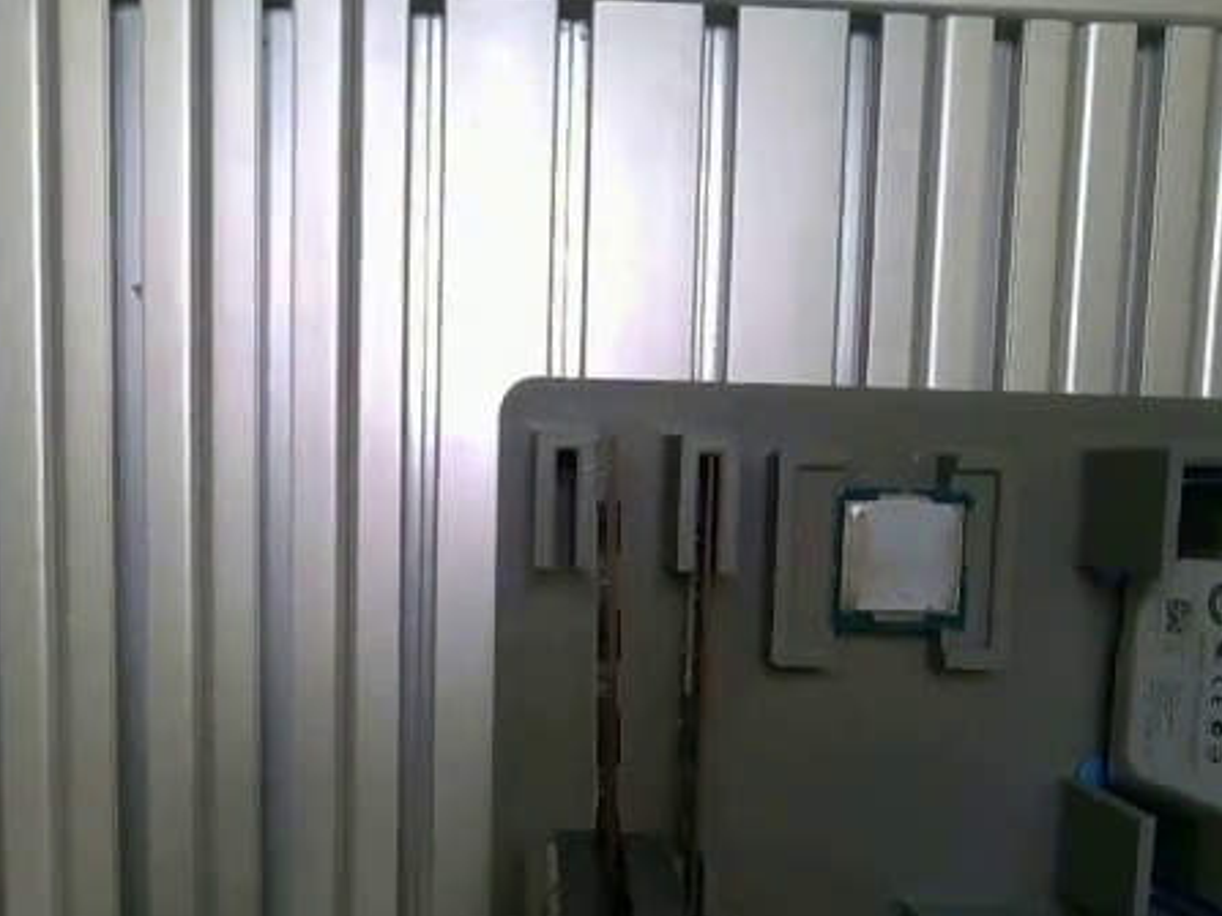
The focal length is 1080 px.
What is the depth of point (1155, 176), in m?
0.294
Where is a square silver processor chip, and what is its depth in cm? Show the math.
Position in the image: (898, 537)
Endpoints: (898, 625), (905, 494)
Apparent span = sqrt((905 - 898)**2 + (625 - 494)**2) = 131 px
Real span ~ 3.4 cm
Depth = focal length * real span / apparent span = 1080 * 3.4 / 131 = 28.0 cm
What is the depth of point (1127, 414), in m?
0.292
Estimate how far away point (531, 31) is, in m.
0.284
